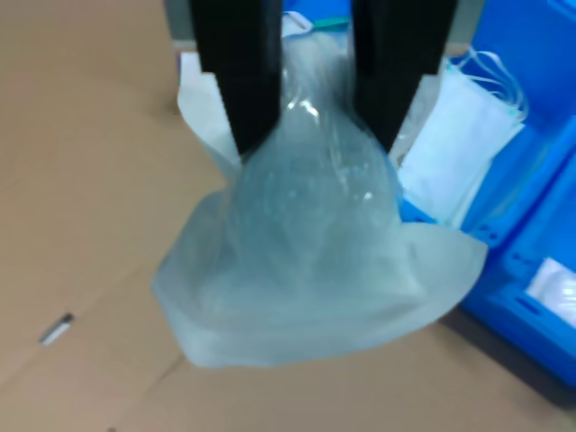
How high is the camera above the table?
0.409 meters
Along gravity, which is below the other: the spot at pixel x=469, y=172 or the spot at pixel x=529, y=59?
The spot at pixel x=469, y=172
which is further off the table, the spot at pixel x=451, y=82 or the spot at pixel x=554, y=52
The spot at pixel x=554, y=52
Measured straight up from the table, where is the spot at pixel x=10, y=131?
0.000 meters
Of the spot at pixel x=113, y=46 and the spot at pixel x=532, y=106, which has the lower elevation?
The spot at pixel x=113, y=46
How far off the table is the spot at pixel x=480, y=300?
0.041 meters
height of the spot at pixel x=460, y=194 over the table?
0.029 meters
